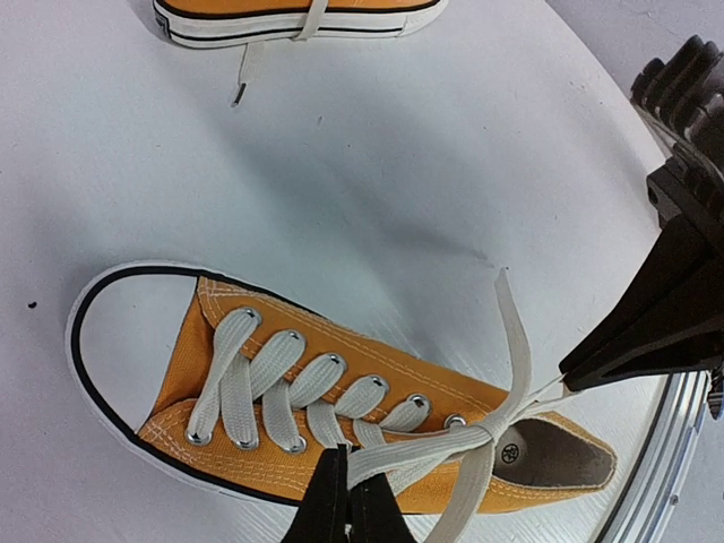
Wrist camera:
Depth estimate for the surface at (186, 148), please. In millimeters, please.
From the lens, the surface at (186, 148) is about 187mm away.
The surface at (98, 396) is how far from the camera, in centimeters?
The range from the camera to the surface at (98, 396) is 11.0cm.
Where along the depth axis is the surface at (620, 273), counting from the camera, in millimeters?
In camera coordinates, the surface at (620, 273) has a depth of 296mm.
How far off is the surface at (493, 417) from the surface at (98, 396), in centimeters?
The segment joining the surface at (98, 396) and the surface at (493, 417) has a length of 13.6cm.
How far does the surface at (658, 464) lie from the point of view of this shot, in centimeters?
The estimated depth of the surface at (658, 464) from the camera is 24.3cm.
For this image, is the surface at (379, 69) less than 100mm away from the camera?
no
